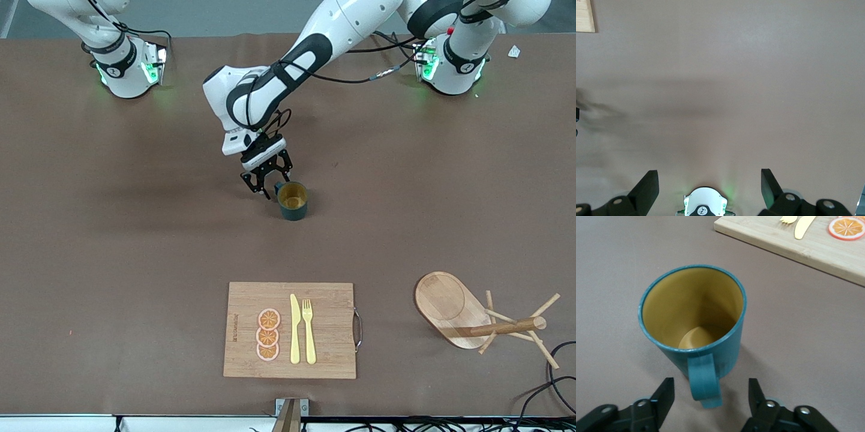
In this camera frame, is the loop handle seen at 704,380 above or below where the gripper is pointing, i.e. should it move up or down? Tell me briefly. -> Up, toward the loop handle seen at 704,380.
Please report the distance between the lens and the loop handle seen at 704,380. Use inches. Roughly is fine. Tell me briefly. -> 4 in.
